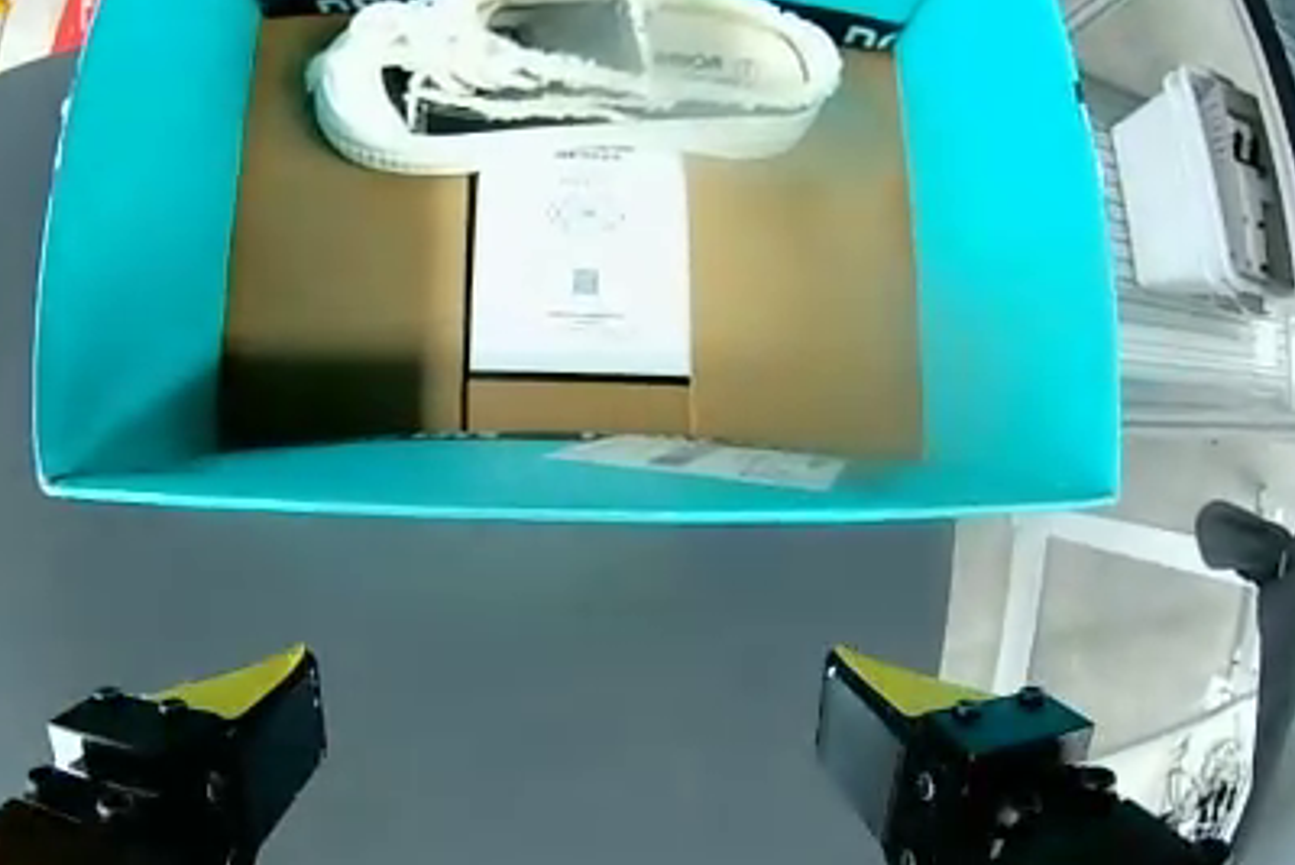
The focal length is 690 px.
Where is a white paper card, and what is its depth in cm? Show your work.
Pixel: (581, 257)
Opposite edges: (474, 265), (684, 265)
Apparent size = 684 - 474 = 210 px
Physical size ≈ 10.9 cm
Depth = focal length × physical size / apparent size = 690 × 10.9 / 210 = 35.8 cm
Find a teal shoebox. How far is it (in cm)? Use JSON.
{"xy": [118, 208], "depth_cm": 22.9}
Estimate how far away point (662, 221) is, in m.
0.35
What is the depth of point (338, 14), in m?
0.34
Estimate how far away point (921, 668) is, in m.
0.36
